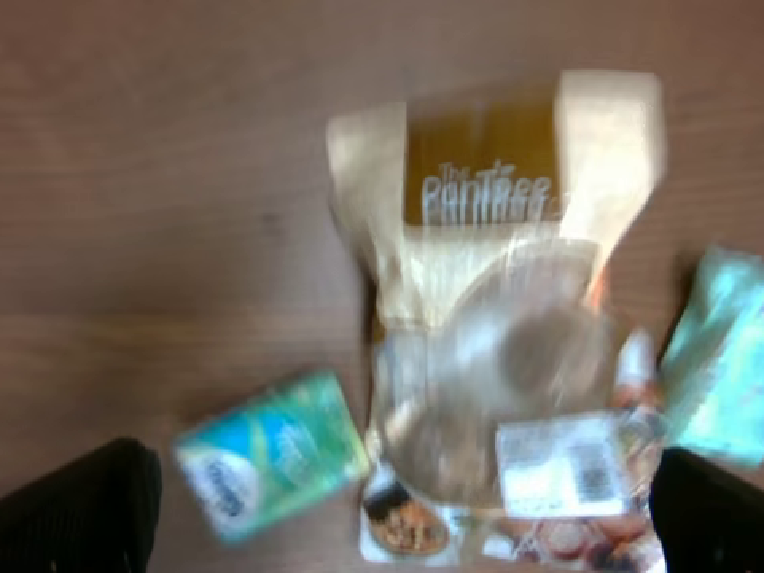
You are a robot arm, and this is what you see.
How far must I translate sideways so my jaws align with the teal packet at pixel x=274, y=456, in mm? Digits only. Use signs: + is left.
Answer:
56
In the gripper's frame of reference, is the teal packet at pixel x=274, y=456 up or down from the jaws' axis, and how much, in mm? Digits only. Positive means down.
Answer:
93
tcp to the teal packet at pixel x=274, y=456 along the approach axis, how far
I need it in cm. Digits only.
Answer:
9.9
